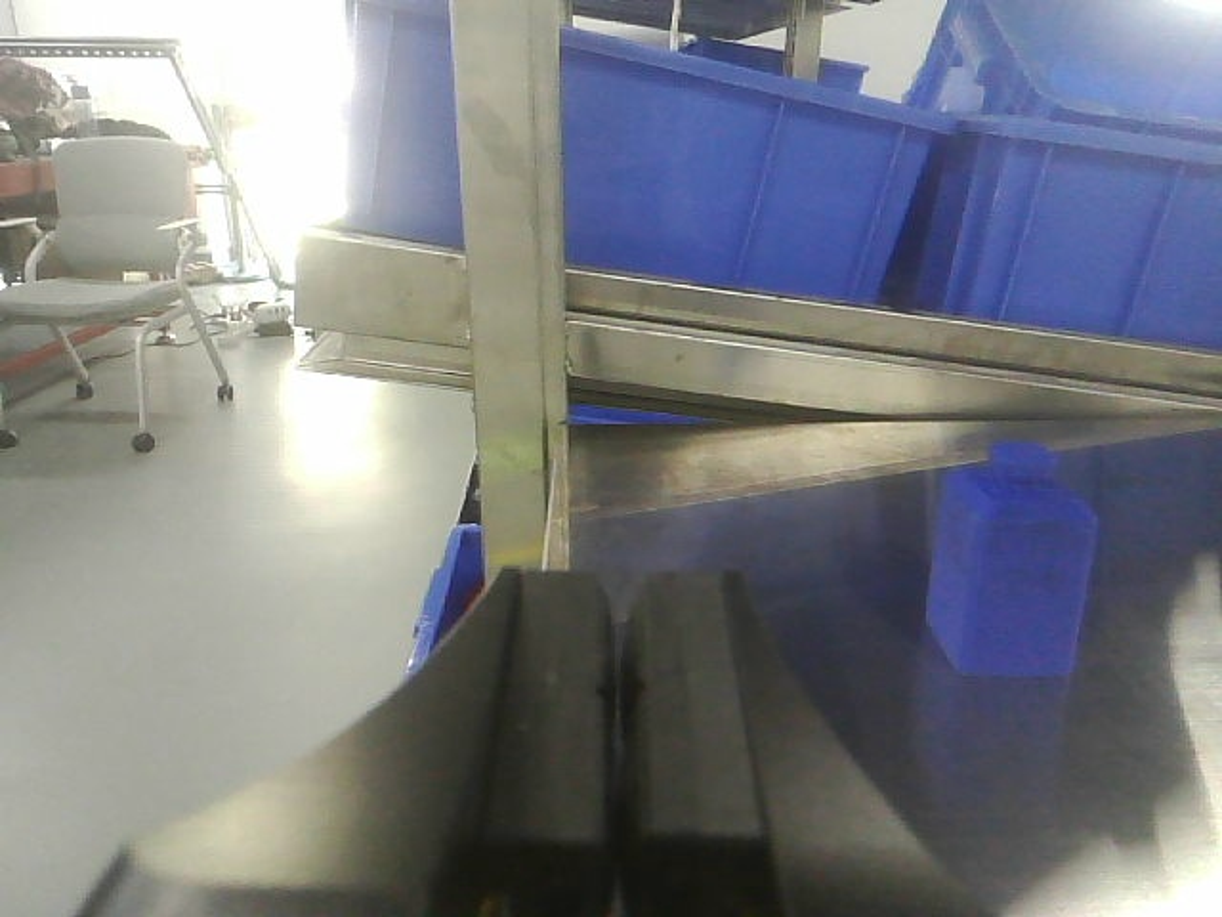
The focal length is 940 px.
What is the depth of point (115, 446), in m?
2.721
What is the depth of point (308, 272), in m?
0.663
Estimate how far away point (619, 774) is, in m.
0.080
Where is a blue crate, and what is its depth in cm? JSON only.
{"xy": [1072, 228], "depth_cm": 70.5}
